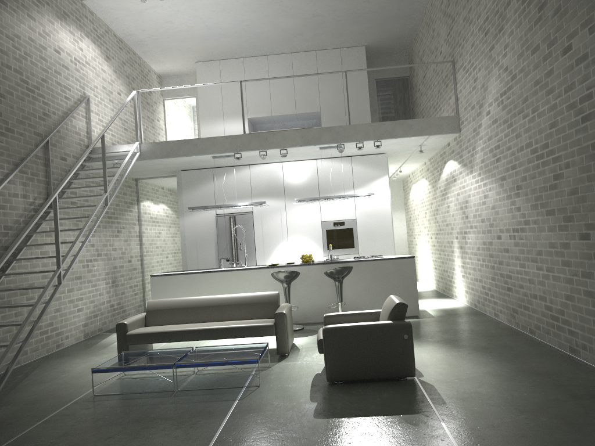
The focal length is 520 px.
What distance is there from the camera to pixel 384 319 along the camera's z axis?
5088mm

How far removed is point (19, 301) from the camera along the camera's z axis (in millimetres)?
6825

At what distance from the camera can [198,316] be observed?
6.80 metres

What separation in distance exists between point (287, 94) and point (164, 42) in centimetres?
308

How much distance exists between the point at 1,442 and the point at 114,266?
614 centimetres

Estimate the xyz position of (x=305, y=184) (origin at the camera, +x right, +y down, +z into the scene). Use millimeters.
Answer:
(159, -769, 10415)

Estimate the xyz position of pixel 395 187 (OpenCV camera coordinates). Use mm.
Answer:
(3050, -1089, 15956)

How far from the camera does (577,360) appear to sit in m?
5.02

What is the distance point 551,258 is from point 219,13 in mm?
7829

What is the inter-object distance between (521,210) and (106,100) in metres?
7.82

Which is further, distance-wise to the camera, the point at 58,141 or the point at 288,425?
the point at 58,141

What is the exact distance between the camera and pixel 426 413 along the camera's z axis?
3.87 m

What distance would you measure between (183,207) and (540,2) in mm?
7418

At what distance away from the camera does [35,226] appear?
288 inches

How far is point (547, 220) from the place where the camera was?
5534 mm

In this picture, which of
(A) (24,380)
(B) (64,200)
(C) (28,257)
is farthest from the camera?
(B) (64,200)

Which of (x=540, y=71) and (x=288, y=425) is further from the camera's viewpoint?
(x=540, y=71)

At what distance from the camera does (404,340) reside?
476 cm

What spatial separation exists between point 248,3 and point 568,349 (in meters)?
8.13

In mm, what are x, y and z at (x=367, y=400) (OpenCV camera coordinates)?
(581, 1473, 4275)

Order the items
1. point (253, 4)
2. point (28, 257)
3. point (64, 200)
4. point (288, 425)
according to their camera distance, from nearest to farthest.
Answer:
point (288, 425), point (28, 257), point (64, 200), point (253, 4)

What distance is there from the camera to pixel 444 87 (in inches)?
379
